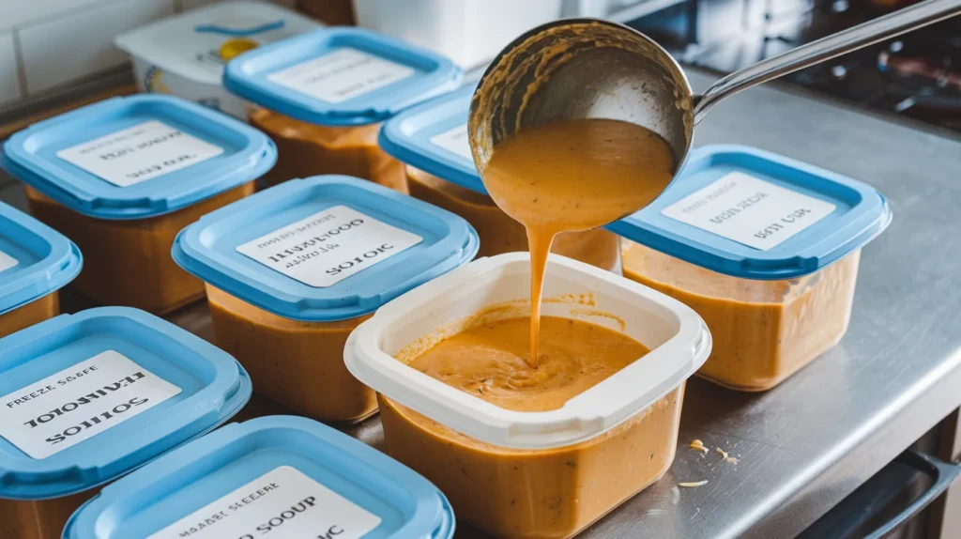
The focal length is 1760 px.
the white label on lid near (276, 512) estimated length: 0.099 metres.
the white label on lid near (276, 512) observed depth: 0.763 metres.
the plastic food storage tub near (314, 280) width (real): 0.129 metres.
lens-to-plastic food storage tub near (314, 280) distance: 0.874 metres.
